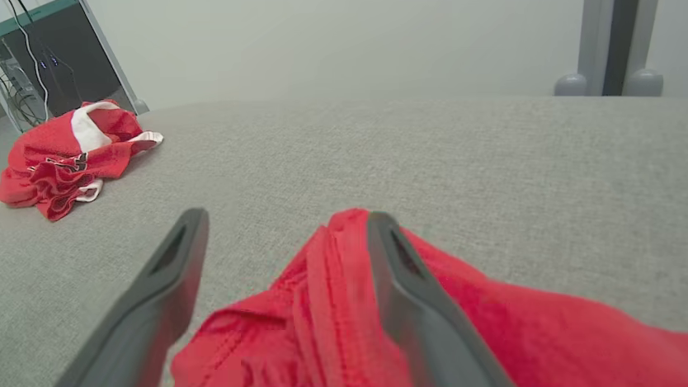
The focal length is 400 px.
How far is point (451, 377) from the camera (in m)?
0.066
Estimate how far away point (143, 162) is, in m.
0.401
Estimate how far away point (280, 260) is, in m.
0.225
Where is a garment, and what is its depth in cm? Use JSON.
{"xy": [72, 152], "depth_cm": 38.3}
